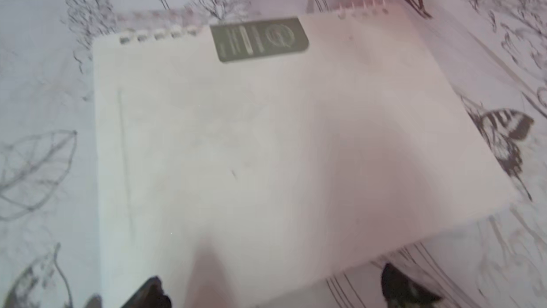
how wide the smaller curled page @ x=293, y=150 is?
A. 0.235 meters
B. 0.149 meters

B. 0.149 meters

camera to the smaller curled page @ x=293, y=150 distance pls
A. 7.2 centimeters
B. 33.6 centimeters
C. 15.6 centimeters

C. 15.6 centimeters

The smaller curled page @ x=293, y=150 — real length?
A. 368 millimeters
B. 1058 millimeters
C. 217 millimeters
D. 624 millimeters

C. 217 millimeters

